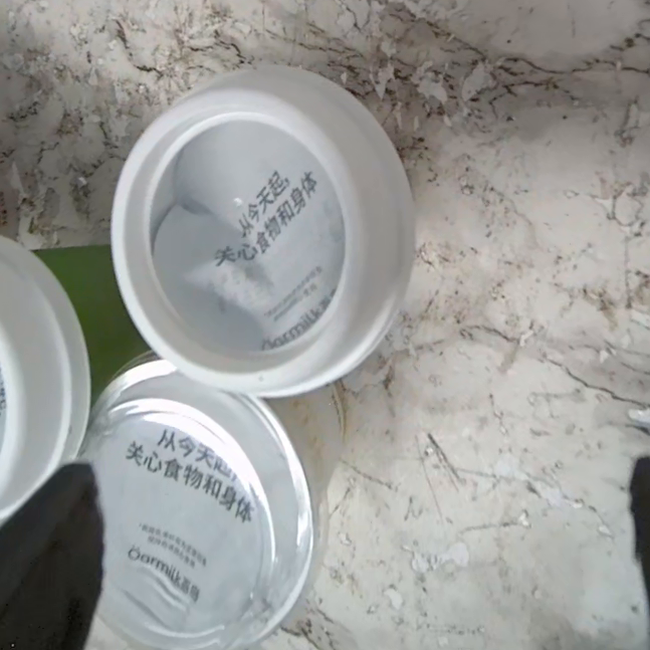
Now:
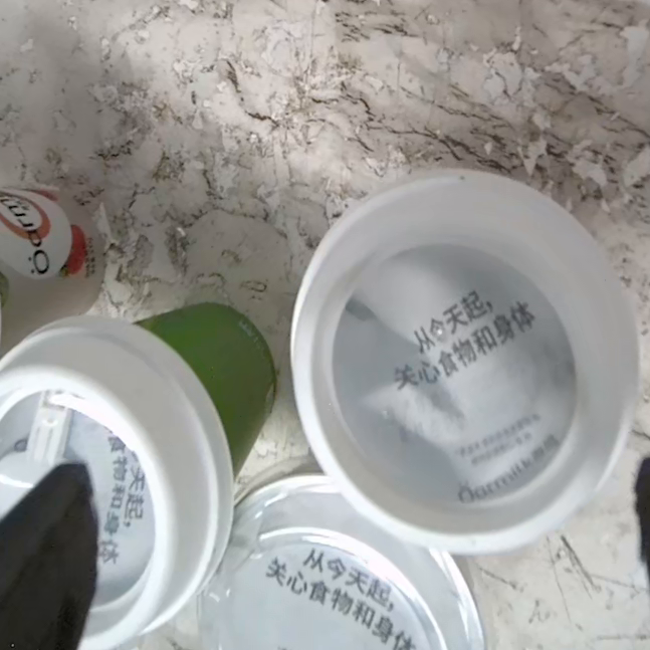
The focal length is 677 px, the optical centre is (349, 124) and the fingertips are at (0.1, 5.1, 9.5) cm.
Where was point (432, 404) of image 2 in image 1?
[246, 276]
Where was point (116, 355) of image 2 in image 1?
out of view
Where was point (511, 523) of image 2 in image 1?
[293, 357]
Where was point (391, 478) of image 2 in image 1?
[204, 338]
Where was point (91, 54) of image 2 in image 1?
[0, 27]
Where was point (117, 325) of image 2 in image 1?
out of view
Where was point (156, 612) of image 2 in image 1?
[16, 486]
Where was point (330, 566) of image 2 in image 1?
[181, 444]
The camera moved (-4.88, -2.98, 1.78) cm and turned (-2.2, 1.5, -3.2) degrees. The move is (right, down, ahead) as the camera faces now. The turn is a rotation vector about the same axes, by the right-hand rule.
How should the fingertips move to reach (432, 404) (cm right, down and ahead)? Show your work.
In image 1: (246, 276)
Lens distortion: small
Without the rotation = (246, 276) rotated by (2.2, -1.5, 3.2) degrees = (221, 243)
Parallax in x = 221 − 432 = -211 px
Pixels from centre = 221 − 349 = -128 px
Depth = (focal length × move right − pixels from centre × move ahead) / parallax = (677 × (-4.88) − (-128) × 1.78) / (-211) = (-3303.76 − (-227.84)) / (-211) = -3075.92 / (-211) = 14.6 cm
Right of the camera ≈ 1.8 cm
Down from the camera ≈ 5.6 cm
From the fingertips = (right, down, depth) − fingertips = (1.8, 5.6, 14.6) − (0.1, 5.1, 9.5) = (1.7, 0.5, 5.1) cm
Between the fingers? no
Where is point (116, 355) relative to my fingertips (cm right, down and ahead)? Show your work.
In image 1: out of view, so can't triangulate
Depth by eye ≈ 15.8 cm
Right of the camera ≈ -5.5 cm
Down from the camera ≈ 5.0 cm
From the fingertips = (right, down, depth) − fingertips = (-5.5, 5.0, 15.8) − (0.1, 5.1, 9.5) = (-5.6, -0.1, 6.3) cm
Between the fingers? no
